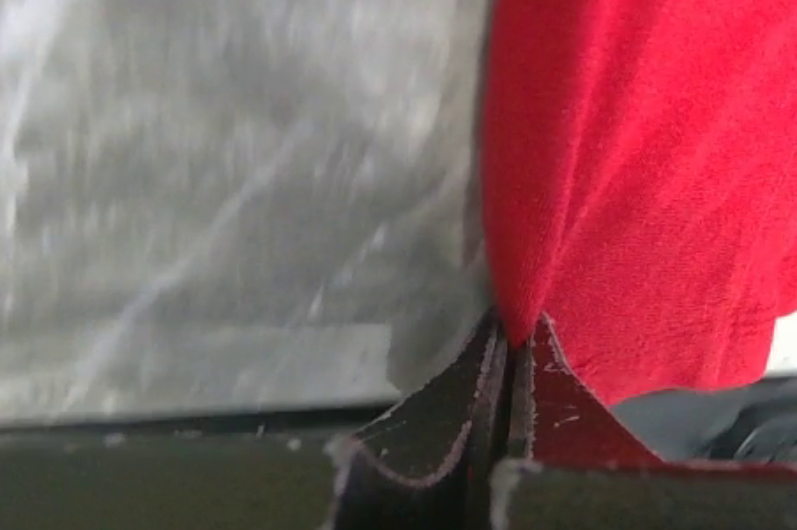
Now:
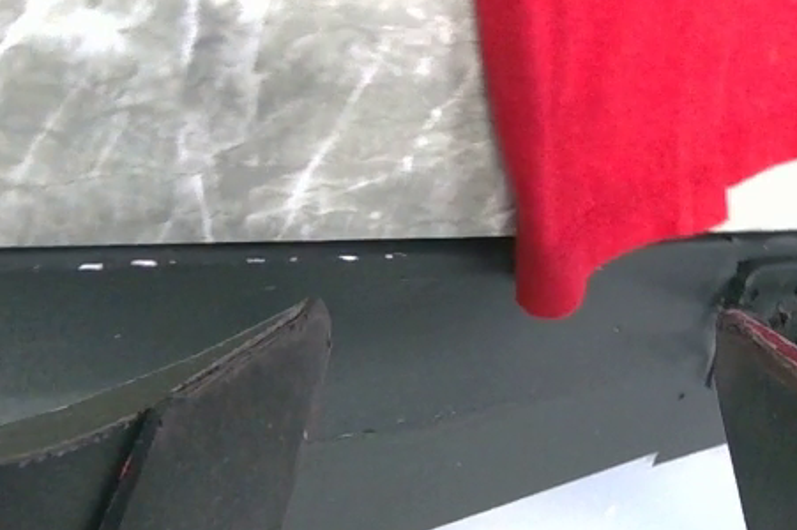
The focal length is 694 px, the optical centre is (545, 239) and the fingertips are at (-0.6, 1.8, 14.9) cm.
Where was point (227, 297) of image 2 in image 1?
out of view
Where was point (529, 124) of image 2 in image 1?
[529, 247]
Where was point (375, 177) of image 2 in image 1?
[253, 324]
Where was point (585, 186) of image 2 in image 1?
[585, 326]
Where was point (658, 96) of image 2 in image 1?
[724, 211]
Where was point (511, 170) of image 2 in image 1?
[486, 308]
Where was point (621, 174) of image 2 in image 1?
[640, 311]
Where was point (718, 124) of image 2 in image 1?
[787, 247]
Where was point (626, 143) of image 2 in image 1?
[659, 273]
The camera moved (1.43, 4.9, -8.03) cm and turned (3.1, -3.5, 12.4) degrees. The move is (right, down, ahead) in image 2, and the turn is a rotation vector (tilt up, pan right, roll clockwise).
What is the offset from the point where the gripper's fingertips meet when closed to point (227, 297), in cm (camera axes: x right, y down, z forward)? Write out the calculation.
In image 1: out of view, so can't triangulate
Depth by eye ~ 18.3 cm
Right of the camera = (x - centre x) * depth / focal length = (227 - 545) * 18.3 / 694 = -8.4 cm
Down from the camera = (y - centre y) * depth / focal length = (297 - 239) * 18.3 / 694 = 1.5 cm
From the fingertips = (right, down, depth) - fingertips = (-8.4, 1.5, 18.3) - (-0.6, 1.8, 14.9) = (-7.8, -0.3, 3.4) cm
Would the fingertips close on that exact spot? no
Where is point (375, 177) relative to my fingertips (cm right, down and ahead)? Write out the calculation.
In image 1: (253, 324)
Lens distortion: small
Without the rotation = (253, 324) rotated by (-3.1, 3.5, -12.4) degrees = (327, 415)
Disparity in y = 415 - 177 = 238 px
Pixels from centre = 415 - 239 = 176 px
Depth = (focal length * move down - pixels from centre * move ahead) / disparity = (694 * 4.9 - 176 * (-8.03)) / 238 = (3400.6 - (-1413.28)) / 238 = 4813.88 / 238 = 20.2 cm
Right of the camera = (x - centre x) * depth / focal length = (375 - 545) * 20.2 / 694 = -4.9 cm
Down from the camera = (y - centre y) * depth / focal length = (177 - 239) * 20.2 / 694 = -1.8 cm
From the fingertips = (right, down, depth) - fingertips = (-4.9, -1.8, 20.2) - (-0.6, 1.8, 14.9) = (-4.3, -3.6, 5.3) cm
Would the fingertips close on that exact spot? no
